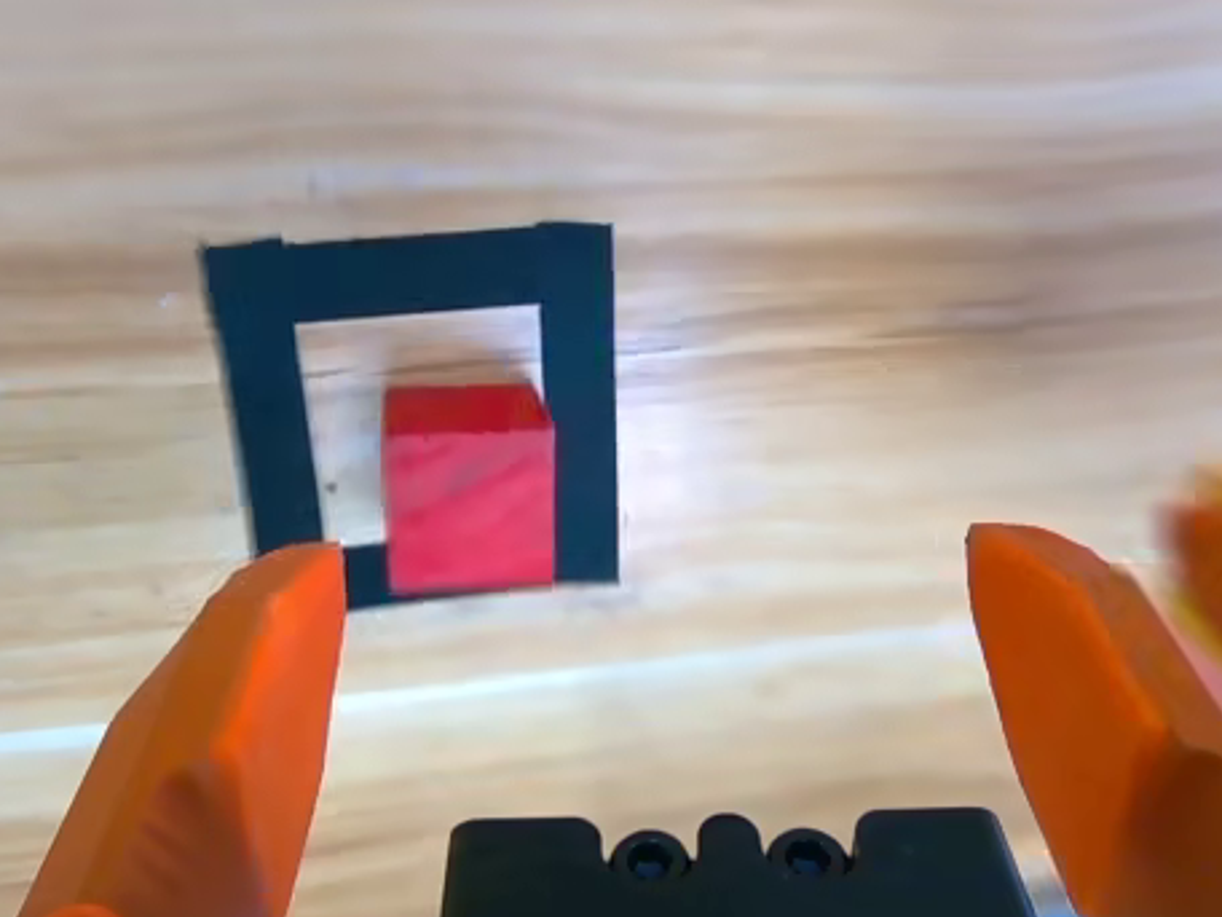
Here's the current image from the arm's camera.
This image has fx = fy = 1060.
**How wide is the red cube at pixel column 467, row 454, for grasping purposes?**
0.039 m

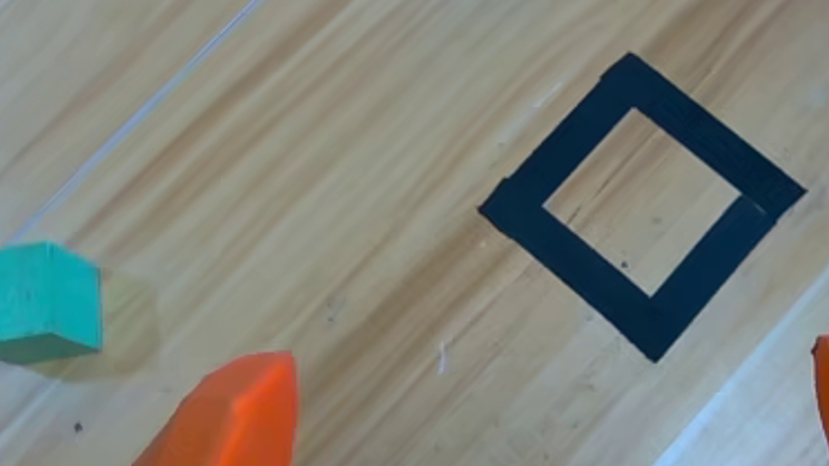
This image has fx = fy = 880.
**How wide is the black tape square at pixel column 656, row 319, for grasping purposes?**
0.101 m

